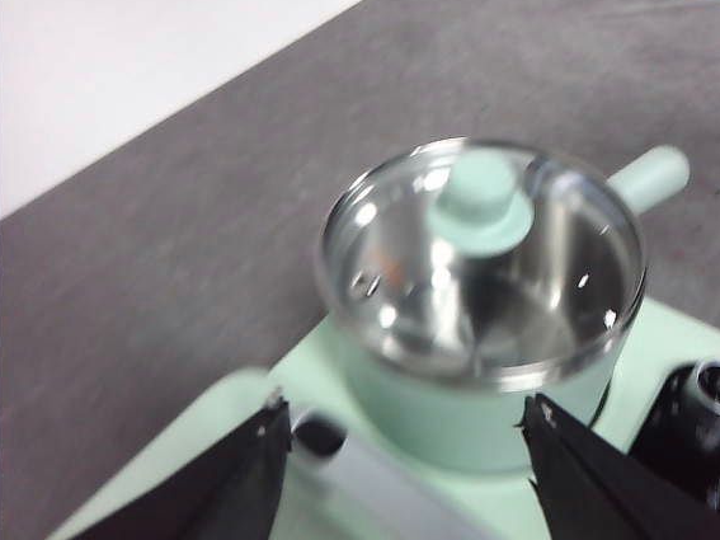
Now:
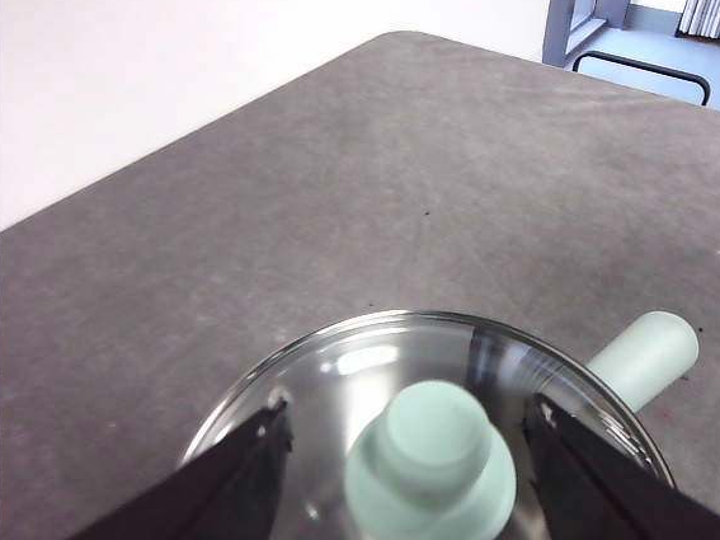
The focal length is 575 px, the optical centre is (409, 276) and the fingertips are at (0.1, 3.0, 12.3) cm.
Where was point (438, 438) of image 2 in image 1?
[483, 182]
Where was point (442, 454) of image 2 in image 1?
[485, 189]
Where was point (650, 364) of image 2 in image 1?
[648, 183]
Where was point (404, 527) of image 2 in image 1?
[463, 235]
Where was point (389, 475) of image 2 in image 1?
[455, 207]
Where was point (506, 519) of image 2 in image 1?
[524, 234]
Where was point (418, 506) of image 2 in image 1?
[471, 222]
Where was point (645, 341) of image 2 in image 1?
[646, 167]
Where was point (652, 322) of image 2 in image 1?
[653, 156]
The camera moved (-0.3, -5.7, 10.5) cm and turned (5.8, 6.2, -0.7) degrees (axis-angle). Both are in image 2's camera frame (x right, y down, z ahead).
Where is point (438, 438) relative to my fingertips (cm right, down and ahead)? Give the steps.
In image 1: (483, 182)
Lens distortion: small
Without the rotation = (483, 182) rotated by (-5.8, -6.2, 0.7) degrees = (421, 242)
Disparity in y = 242 - 438 = -196 px
Pixels from centre = 242 - 276 = -34 px
Depth = (focal length * move down - pixels from centre * move ahead) / disparity = (575 * (-5.7) - (-34) * 10.5) / (-196) = (-3277.5 - (-357)) / (-196) = -2920.5 / (-196) = 14.9 cm
Right of the camera = (x - centre x) * depth / focal length = (438 - 409) * 14.9 / 575 = 0.8 cm
Down from the camera = (y - centre y) * depth / focal length = (438 - 276) * 14.9 / 575 = 4.2 cm
From the fingertips = (right, down, depth) - fingertips = (0.8, 4.2, 14.9) - (0.1, 3.0, 12.3) = (0.7, 1.2, 2.6) cm
Is that point where the fingertips would close? no
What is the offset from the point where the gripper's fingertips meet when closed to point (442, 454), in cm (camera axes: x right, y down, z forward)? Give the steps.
In image 1: (485, 189)
Lens distortion: small
Without the rotation = (485, 189) rotated by (-5.8, -6.2, 0.7) degrees = (423, 249)
Disparity in y = 249 - 454 = -205 px
Pixels from centre = 249 - 276 = -27 px
Depth = (focal length * move down - pixels from centre * move ahead) / disparity = (575 * (-5.7) - (-27) * 10.5) / (-205) = (-3277.5 - (-283.5)) / (-205) = -2994 / (-205) = 14.6 cm
Right of the camera = (x - centre x) * depth / focal length = (442 - 409) * 14.6 / 575 = 0.8 cm
Down from the camera = (y - centre y) * depth / focal length = (454 - 276) * 14.6 / 575 = 4.5 cm
From the fingertips = (right, down, depth) - fingertips = (0.8, 4.5, 14.6) - (0.1, 3.0, 12.3) = (0.7, 1.5, 2.3) cm
Is that point where the fingertips would close? no
